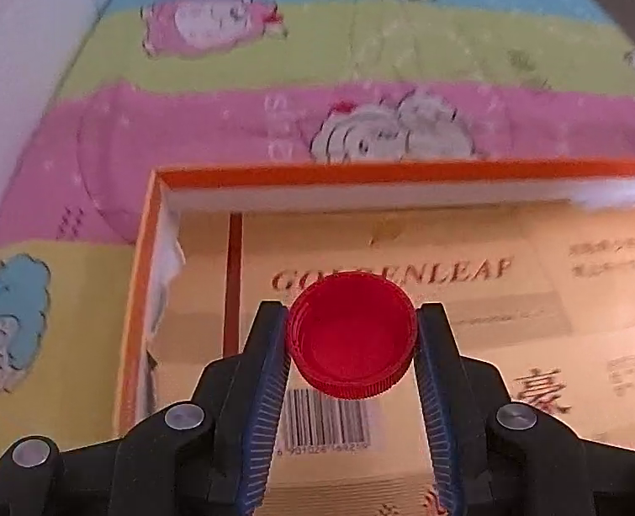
Question: Between the spot at (26, 69) and the spot at (242, 485), what's the distance?
A) 46.2 cm
B) 32.1 cm
Answer: B

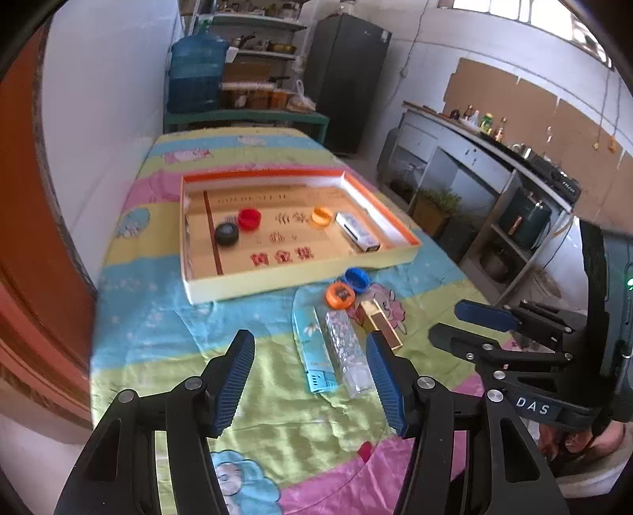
Question: Between the spot at (447, 121) and the spot at (521, 283), what's the distance?
A) 459.9 cm
B) 98.0 cm
C) 212.3 cm
D) 45.2 cm
Answer: B

